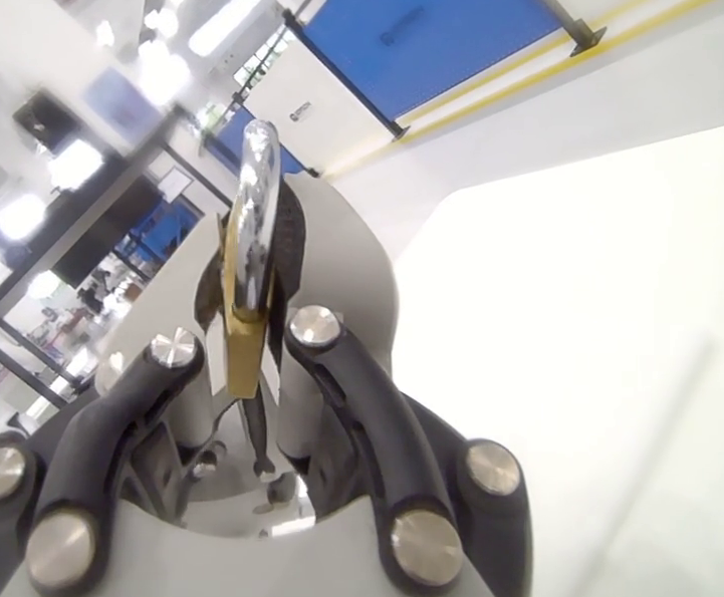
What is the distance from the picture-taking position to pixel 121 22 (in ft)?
15.773

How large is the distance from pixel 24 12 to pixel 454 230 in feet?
12.473

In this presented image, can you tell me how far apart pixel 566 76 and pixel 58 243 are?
217.8 cm

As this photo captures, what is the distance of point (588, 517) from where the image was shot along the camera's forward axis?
0.342 m

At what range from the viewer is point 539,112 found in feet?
7.222

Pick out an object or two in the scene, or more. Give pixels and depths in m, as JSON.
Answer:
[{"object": "lock", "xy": [242, 339], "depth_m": 0.136}]

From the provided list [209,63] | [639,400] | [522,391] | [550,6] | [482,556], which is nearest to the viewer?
[482,556]

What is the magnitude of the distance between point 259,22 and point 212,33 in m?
0.634

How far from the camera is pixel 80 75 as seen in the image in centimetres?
313.2

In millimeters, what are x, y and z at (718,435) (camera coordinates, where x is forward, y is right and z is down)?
(319, 202, 77)

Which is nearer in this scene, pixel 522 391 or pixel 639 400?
pixel 639 400

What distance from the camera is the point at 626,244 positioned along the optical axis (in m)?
0.459

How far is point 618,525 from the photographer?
328mm

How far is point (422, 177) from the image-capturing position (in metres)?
2.782

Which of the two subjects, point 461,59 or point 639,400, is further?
point 461,59

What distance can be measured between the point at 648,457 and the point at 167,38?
6.524m

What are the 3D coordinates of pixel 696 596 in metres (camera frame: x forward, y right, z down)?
(0.279, 0.164, 0.146)

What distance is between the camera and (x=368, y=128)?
11.564 ft
